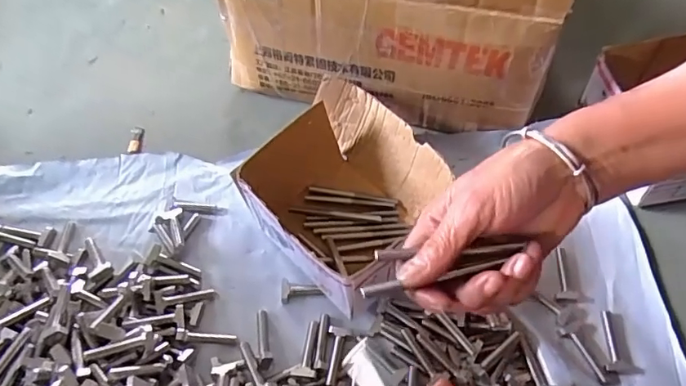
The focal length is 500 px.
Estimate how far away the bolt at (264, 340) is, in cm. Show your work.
Opposite edges: (263, 309), (266, 370)
Actual size ≈ 5.4 cm
Size in pixels = sqrt((266 - 263)^2 + (370 - 309)^2) = 61 px
Distance = focal length * actual size / size in pixels = 500 * 5.4 / 61 = 44.3 cm
